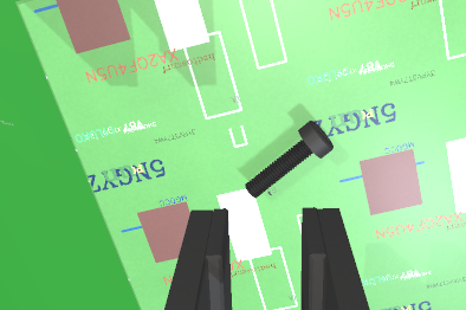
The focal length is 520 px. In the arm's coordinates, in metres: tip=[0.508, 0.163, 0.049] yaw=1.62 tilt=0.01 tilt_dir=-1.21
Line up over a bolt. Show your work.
Bolt: at (292, 157)
Spot straight below the gripper: (265, 152)
Offset right in the picture ≈ 0.007 m
Offset up in the picture ≈ 0.002 m
Picture right, in the arm's axes = (cos(yaw), sin(yaw)) = (cos(1.62), sin(1.62)) = (-0.049, 0.999)
Picture up, in the arm's axes = (-sin(yaw), cos(yaw)) = (-0.999, -0.049)
Move = offset right × picture right + offset up × picture up = 0.007 × (-0.049, 0.999) + 0.002 × (-0.999, -0.049) = (-0.002, 0.007) m
Target = tip + move = (0.508, 0.163) + (-0.002, 0.007) = (0.506, 0.170) m
Length of the move = √((-0.002)² + 0.007²) = 0.007 m
Lined up already (within 0.02 m)? 0.007 < 0.02, so yes
